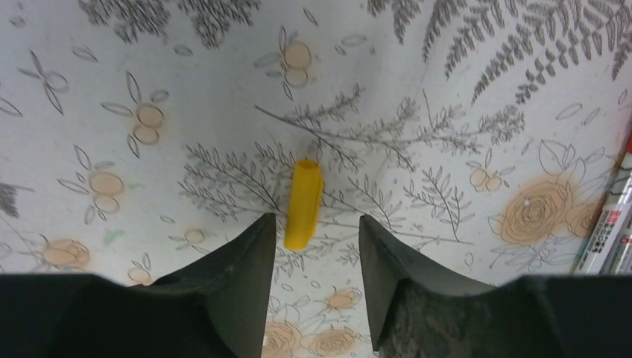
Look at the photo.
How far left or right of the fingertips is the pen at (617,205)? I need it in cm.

right 16.0 cm

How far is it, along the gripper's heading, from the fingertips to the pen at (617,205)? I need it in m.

about 0.018 m

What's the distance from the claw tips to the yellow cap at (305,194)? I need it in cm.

about 1.6 cm

